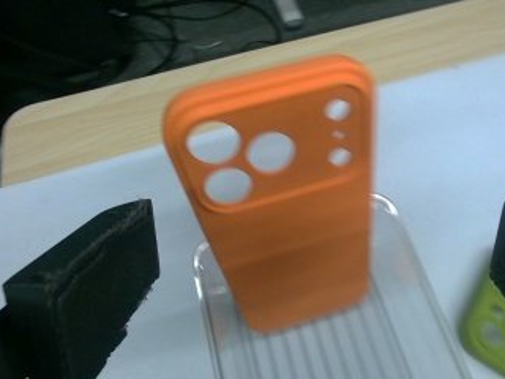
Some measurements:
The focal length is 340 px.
The true width of the orange phone case at pixel (288, 232) is 2.8 inches.
The orange phone case at pixel (288, 232) has a depth from the camera of 6.0 inches.
